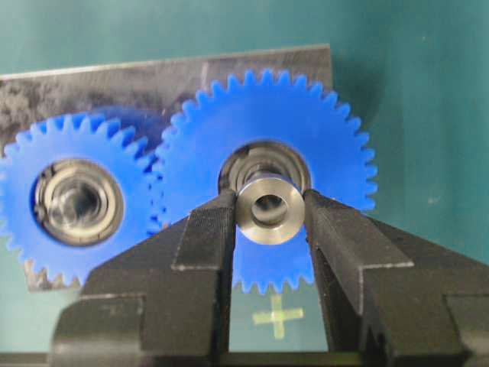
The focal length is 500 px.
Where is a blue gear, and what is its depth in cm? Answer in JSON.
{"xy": [84, 137], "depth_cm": 18.0}
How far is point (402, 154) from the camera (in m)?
0.250
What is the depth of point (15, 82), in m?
0.214
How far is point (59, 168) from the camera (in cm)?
18.4
